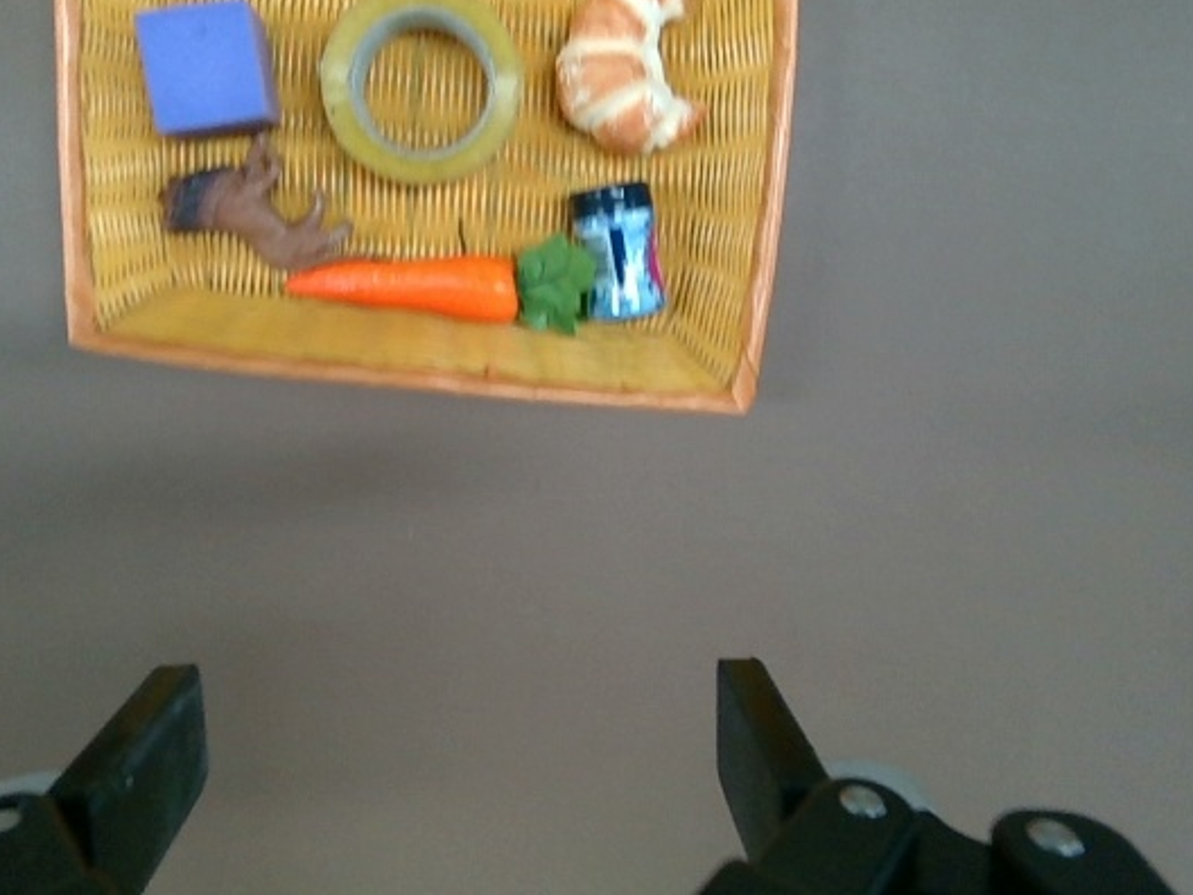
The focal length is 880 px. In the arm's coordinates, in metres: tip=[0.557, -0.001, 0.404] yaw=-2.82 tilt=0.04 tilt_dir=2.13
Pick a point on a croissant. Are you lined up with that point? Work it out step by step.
Croissant: at (617, 98)
Spot straight below the gripper: (489, 361)
Offset right in the image ≈ 0.075 m
Offset up in the image ≈ 0.151 m
Image right, in the arm's axes = (cos(yaw), sin(yaw)) = (cos(-2.82), sin(-2.82)) = (-0.949, -0.316)
Image up, in the arm's axes = (-sin(yaw), cos(yaw)) = (0.316, -0.949)
Move = offset right * image right + offset up * image up = 0.075 * (-0.949, -0.316) + 0.151 * (0.316, -0.949) = (-0.023, -0.167) m
Goal = tip + move = (0.557, -0.001) + (-0.023, -0.167) = (0.534, -0.168) m
Length of the move = sqrt((-0.023)^2 + (-0.167)^2) = 0.169 m
Lined up (within 0.02 m)? 0.169 >= 0.02, so no
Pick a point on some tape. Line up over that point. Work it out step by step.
Tape: at (403, 7)
Spot straight below the gripper: (489, 361)
Offset right in the image ≈ -0.044 m
Offset up in the image ≈ 0.199 m
Image right, in the arm's axes = (cos(yaw), sin(yaw)) = (cos(-2.82), sin(-2.82)) = (-0.949, -0.316)
Image up, in the arm's axes = (-sin(yaw), cos(yaw)) = (0.316, -0.949)
Move = offset right * image right + offset up * image up = -0.044 * (-0.949, -0.316) + 0.199 * (0.316, -0.949) = (0.105, -0.175) m
Goal = tip + move = (0.557, -0.001) + (0.105, -0.175) = (0.662, -0.176) m
Length of the move = sqrt(0.105^2 + (-0.175)^2) = 0.204 m
Already lined up (within 0.02 m)? 0.204 >= 0.02, so no
